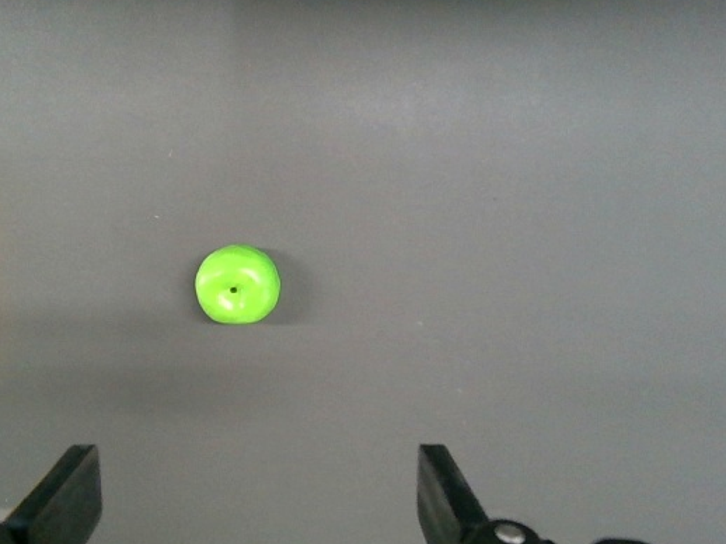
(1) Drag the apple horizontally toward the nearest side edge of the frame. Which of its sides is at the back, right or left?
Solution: right
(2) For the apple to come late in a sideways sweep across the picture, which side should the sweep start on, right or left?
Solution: right
